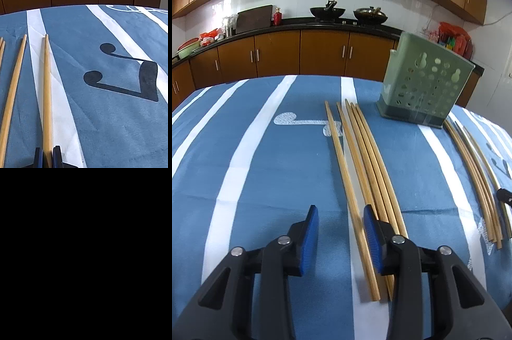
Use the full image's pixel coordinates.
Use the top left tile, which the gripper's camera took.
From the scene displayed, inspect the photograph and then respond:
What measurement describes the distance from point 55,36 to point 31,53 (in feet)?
0.17

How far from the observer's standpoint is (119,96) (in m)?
0.17

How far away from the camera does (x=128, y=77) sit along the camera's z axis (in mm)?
194

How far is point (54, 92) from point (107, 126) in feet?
0.20

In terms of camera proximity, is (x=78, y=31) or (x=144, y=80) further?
(x=78, y=31)

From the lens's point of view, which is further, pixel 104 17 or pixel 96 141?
pixel 104 17

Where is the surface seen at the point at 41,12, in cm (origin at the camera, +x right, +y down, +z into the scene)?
(-7.9, -14.7, 32.5)

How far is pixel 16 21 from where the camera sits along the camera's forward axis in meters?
0.29

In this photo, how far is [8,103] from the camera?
149 millimetres

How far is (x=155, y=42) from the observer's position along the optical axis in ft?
0.88

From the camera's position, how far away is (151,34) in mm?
290

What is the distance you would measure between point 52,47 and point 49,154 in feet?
0.49

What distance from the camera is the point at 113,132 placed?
0.14 meters

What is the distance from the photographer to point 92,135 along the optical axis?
138mm

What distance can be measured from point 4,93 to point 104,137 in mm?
108

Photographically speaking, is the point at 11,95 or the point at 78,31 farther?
the point at 78,31

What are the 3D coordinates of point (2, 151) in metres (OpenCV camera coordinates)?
(-0.062, 0.052, 0.115)

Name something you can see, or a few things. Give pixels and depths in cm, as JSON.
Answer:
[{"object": "single chopstick", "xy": [47, 101], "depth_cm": 15.7}]
